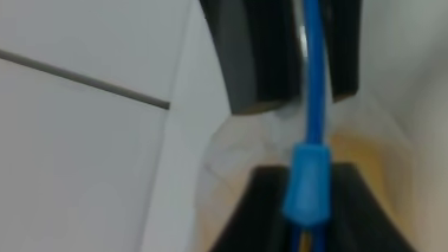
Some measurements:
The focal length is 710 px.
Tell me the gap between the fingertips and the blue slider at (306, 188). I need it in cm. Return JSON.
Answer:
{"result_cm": 2.1}
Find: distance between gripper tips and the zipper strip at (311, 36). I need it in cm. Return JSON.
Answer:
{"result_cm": 3.3}
